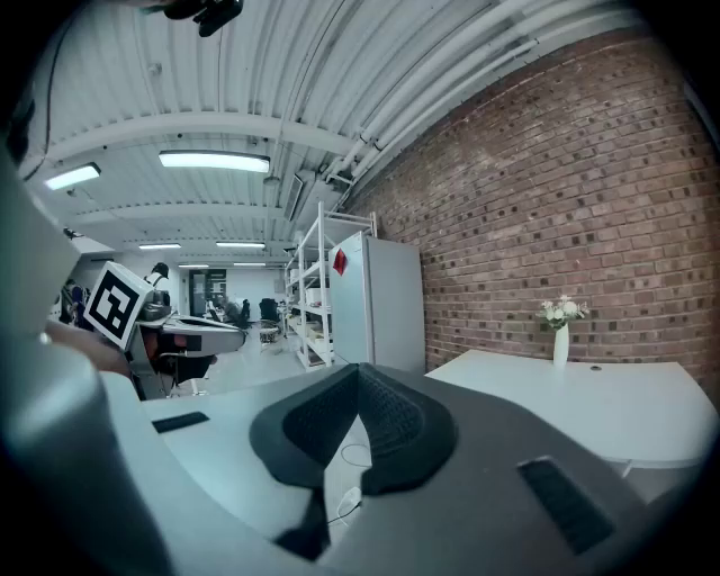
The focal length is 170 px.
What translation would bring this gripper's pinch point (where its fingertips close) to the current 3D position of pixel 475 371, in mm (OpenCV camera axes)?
(563, 376, 579)

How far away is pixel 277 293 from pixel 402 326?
196.34 inches

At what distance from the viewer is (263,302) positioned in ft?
15.77

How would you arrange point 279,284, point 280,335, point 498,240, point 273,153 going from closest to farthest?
point 498,240 → point 273,153 → point 280,335 → point 279,284

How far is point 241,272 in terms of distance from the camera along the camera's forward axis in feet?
15.12

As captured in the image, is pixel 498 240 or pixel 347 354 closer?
pixel 498 240

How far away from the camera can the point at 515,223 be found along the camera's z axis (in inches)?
28.84

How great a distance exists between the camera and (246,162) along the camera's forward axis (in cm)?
133.0

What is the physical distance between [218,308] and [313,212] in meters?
4.22

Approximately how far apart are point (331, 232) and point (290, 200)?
1.28 meters

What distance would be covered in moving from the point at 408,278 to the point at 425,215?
0.56 meters

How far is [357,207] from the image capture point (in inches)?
87.89

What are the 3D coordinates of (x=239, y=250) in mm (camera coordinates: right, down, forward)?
(-3545, -980, 4284)

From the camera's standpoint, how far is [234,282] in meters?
4.49

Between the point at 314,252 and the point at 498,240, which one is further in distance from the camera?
the point at 314,252

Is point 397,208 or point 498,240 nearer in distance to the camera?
point 498,240

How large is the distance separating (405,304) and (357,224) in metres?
0.98

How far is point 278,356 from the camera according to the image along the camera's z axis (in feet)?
10.21

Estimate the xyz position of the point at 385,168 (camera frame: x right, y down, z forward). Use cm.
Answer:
(27.2, -131.0, 170.0)

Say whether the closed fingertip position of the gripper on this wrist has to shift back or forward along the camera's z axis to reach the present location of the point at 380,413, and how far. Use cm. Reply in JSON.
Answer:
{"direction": "back", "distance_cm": 3.2}

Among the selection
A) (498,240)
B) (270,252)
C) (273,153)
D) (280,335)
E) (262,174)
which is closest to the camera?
(498,240)

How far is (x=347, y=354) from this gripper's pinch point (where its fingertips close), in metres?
1.15

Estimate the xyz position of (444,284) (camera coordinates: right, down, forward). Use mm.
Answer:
(611, 0, 1169)

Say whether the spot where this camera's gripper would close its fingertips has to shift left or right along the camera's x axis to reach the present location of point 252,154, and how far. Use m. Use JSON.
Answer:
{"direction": "left", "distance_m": 1.087}

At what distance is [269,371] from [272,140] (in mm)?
3281

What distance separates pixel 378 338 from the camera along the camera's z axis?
1003 millimetres

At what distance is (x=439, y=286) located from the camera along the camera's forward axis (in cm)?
121.1
